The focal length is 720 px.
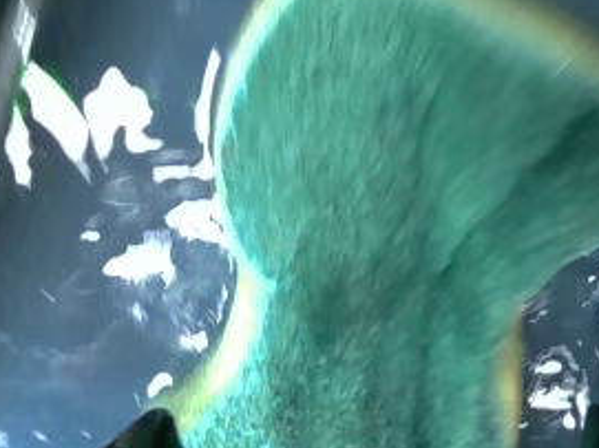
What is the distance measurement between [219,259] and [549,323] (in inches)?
2.70

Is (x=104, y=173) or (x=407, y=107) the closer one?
(x=407, y=107)

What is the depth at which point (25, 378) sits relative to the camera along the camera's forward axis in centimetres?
16.9

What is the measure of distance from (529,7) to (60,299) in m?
0.110

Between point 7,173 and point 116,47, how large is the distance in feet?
0.115

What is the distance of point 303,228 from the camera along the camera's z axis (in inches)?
4.35

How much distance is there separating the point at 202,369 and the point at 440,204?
79mm

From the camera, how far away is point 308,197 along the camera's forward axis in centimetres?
10.7

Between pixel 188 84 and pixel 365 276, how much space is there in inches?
1.89

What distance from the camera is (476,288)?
11.3 centimetres

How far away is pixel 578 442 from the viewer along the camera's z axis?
6.24 inches

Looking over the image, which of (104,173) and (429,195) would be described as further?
(104,173)

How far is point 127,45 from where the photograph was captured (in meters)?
0.128

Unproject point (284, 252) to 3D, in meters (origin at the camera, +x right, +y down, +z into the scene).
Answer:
(-0.002, 0.004, 0.114)

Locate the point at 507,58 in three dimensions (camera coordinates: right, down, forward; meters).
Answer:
(0.028, -0.023, 0.095)

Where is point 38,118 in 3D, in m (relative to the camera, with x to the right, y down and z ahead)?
(-0.047, -0.020, 0.137)

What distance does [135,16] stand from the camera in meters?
0.125

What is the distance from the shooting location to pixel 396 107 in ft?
0.322

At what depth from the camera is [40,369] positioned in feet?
0.549

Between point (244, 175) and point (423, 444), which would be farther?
point (423, 444)
